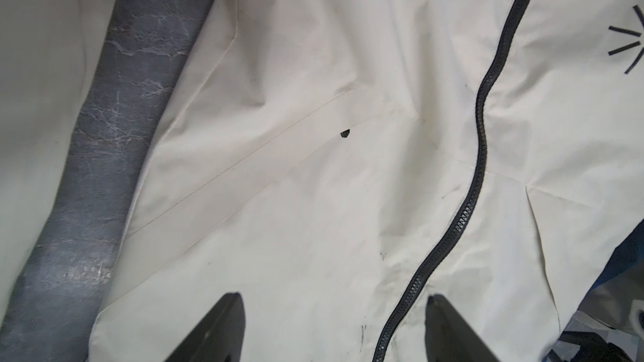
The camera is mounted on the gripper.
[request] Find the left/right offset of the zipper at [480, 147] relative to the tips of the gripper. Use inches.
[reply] Best guess: 4.6 inches to the right.
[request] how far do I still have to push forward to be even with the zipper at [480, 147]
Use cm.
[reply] 14.4 centimeters or so.
